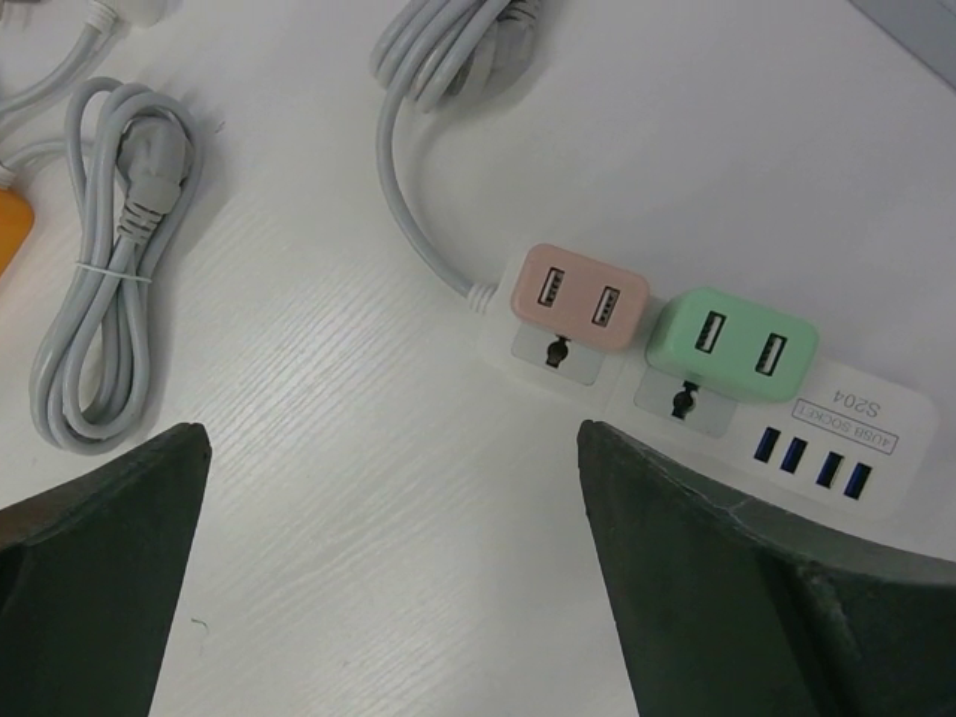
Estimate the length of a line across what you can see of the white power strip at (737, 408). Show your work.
Real span ≈ 15.9 cm
Edge pixels: (486, 315), (916, 474)
Apparent span = √((916 − 486)² + (474 − 315)²) = 458 px
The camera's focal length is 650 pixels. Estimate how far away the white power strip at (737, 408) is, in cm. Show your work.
Depth = focal length × real span ÷ apparent span = 650 × 15.9 ÷ 458 = 22.6 cm
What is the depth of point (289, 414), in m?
0.306
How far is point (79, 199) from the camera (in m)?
0.295
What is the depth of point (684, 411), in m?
0.240
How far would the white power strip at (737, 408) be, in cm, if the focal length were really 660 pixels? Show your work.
Depth = focal length × real span ÷ apparent span = 660 × 15.9 ÷ 458 = 22.9 cm
